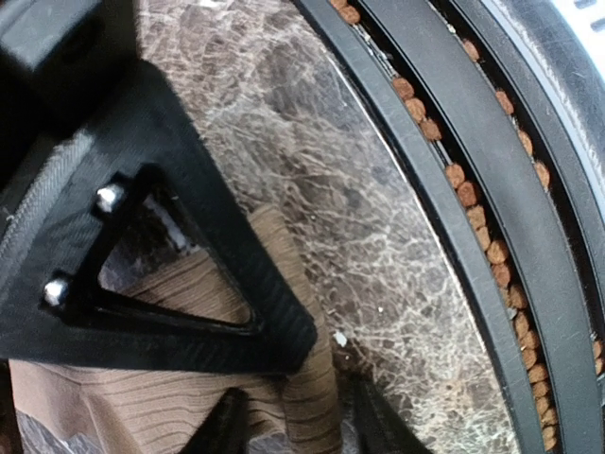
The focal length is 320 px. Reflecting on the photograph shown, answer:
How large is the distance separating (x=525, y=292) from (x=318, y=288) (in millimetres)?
69

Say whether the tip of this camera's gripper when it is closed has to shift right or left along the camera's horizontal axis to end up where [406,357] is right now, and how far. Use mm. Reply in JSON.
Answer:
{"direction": "right", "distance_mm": 34}

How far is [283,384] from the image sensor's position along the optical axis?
9.2cm

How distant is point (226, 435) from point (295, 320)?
0.111 feet

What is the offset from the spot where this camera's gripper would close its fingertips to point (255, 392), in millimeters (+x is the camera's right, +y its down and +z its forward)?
(-16, 2, 7)

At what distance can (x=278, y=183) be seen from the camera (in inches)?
3.98

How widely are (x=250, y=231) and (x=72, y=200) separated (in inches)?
1.46

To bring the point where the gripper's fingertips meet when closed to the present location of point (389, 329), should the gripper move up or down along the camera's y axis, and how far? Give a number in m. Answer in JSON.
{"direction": "up", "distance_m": 0.022}

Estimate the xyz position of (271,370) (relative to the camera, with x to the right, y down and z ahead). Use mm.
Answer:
(-6, 37, 79)

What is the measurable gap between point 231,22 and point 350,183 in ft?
0.247

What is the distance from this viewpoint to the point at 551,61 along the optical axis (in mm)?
76

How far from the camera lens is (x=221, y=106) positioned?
10.4cm

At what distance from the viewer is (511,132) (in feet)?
0.278

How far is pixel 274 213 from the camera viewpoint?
0.325 ft

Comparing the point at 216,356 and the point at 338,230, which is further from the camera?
the point at 338,230

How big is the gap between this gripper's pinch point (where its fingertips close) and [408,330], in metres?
0.040

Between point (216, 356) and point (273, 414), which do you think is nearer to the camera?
point (216, 356)

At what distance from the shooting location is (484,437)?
0.292 ft

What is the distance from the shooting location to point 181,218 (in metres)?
0.108

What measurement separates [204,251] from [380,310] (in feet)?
0.195

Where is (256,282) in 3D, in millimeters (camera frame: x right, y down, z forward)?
(-9, 12, 73)

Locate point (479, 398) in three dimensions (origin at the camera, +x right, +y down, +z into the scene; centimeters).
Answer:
(6.4, 5.9, 9.0)

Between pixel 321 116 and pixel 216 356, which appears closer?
pixel 216 356

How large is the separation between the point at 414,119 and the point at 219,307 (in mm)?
87

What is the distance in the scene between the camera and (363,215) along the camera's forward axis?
3.78 inches
